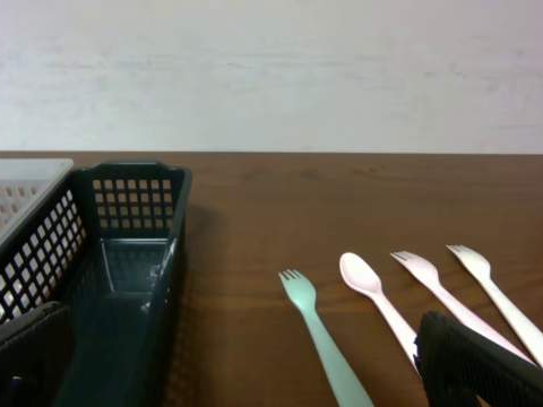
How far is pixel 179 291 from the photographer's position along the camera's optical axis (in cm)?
33.7

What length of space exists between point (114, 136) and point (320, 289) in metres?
0.416

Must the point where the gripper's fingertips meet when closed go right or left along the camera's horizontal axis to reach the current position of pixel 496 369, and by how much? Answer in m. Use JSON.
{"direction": "right", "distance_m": 0.050}

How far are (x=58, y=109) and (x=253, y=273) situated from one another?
420 mm

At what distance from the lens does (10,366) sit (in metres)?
0.069

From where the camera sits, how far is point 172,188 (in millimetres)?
364

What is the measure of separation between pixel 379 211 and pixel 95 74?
444mm

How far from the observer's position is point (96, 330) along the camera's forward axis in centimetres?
29.1

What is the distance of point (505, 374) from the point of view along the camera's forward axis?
0.069 metres

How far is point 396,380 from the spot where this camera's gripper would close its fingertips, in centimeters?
22.4

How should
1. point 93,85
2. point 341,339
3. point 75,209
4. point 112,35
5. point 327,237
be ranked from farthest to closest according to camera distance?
point 93,85 > point 112,35 > point 327,237 > point 75,209 > point 341,339

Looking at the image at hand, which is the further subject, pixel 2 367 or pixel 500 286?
pixel 500 286

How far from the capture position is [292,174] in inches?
21.50

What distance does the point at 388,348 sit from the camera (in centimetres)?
29.6

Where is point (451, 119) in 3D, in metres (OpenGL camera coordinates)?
(0.282, 0.132, -0.597)

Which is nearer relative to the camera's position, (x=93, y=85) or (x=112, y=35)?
(x=112, y=35)

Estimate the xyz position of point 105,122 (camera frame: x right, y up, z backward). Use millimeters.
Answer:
(-261, 128, -558)

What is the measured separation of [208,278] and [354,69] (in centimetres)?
37.6

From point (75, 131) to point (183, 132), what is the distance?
0.175 metres

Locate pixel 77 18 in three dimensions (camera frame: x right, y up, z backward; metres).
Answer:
(-0.267, 0.254, -0.480)

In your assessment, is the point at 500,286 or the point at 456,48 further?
the point at 456,48

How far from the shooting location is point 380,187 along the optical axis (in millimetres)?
526

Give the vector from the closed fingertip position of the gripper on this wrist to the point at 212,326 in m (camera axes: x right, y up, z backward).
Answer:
(-0.042, -0.069, -0.211)

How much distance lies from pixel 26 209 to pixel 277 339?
22.7cm

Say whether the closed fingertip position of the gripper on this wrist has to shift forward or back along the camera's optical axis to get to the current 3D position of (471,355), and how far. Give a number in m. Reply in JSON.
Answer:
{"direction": "back", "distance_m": 0.017}

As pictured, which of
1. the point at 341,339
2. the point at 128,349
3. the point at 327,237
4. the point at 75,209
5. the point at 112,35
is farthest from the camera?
the point at 112,35

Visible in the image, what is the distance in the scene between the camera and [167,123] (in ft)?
1.853
